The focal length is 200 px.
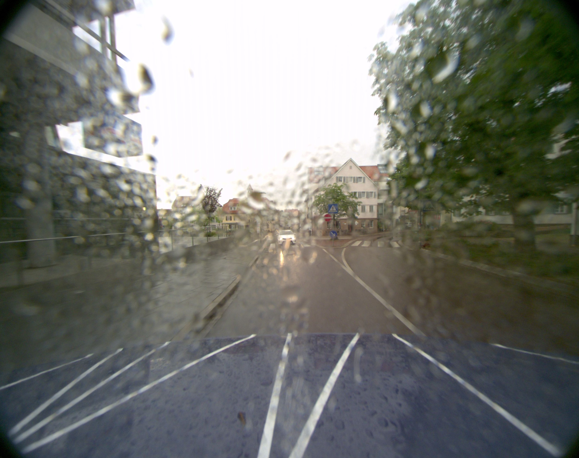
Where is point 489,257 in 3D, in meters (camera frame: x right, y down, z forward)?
(7.76, 1.02, 7.96)

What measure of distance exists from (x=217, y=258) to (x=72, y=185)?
643 centimetres

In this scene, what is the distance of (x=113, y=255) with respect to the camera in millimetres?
8455

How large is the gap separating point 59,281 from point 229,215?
2635 inches

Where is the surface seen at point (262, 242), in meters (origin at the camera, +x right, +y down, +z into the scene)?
(-3.35, 1.37, 24.13)

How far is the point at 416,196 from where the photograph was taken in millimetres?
19525

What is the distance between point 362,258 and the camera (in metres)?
10.2

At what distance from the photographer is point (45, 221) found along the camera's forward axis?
5680 mm

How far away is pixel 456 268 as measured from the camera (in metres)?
7.95

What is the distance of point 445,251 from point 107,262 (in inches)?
579

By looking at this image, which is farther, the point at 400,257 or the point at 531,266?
the point at 400,257

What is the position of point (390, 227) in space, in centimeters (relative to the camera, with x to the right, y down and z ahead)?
(2332, -78, 4743)

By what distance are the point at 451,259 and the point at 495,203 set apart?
4.39 m

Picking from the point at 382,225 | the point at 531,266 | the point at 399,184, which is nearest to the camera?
the point at 531,266

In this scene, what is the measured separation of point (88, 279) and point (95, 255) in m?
4.41

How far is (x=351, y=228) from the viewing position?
128 feet

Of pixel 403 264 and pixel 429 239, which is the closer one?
pixel 403 264

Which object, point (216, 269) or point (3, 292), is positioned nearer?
point (3, 292)

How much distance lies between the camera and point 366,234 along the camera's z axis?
33.0 metres

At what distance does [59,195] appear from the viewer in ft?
25.9

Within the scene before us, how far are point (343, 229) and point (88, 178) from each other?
3357 centimetres

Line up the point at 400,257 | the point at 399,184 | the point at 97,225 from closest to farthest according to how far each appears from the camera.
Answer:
the point at 97,225 → the point at 400,257 → the point at 399,184

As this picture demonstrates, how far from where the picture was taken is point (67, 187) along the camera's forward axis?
794 centimetres
